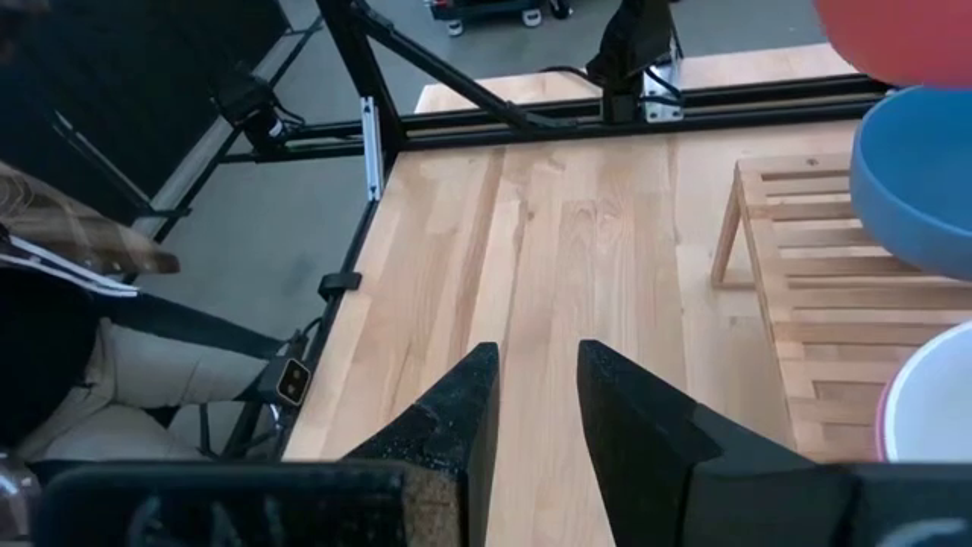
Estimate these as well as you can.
the blue bowl seen at (913, 143) left-right offset (inches; use signs: + is right) = 11.2
lateral correction for the red bowl seen at (902, 38) = right
fingertip plane to the blue bowl seen at (913, 143) (inches) = 9.9
